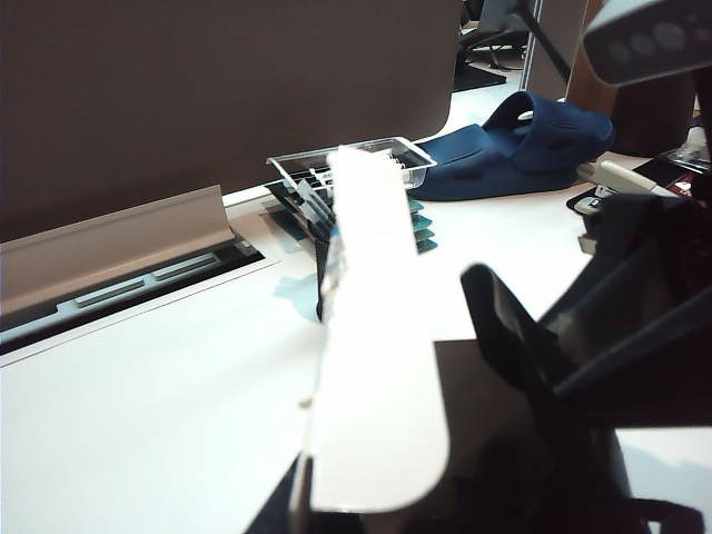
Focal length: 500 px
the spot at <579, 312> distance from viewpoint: 0.17m.
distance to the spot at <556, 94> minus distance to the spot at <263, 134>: 0.26m.
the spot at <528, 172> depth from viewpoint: 0.68m.
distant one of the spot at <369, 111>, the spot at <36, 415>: The spot at <369, 111>.
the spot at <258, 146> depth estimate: 0.64m.
